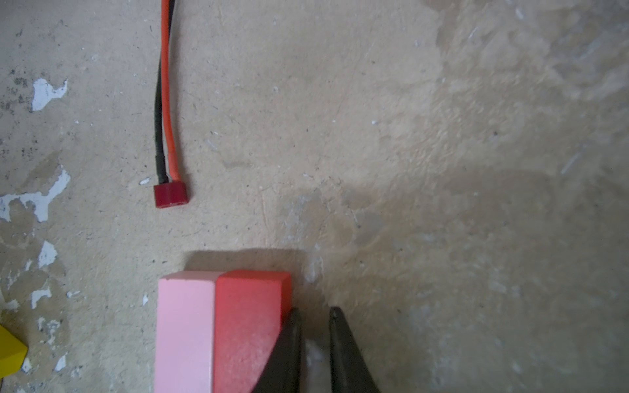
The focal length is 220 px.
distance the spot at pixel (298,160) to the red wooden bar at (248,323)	7.0 centimetres.
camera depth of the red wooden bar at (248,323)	9.0 centimetres.
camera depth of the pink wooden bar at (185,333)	9.5 centimetres.
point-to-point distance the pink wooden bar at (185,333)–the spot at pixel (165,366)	1.7 centimetres.
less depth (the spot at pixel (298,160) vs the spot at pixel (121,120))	The spot at pixel (298,160).
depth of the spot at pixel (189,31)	12.7 centimetres.
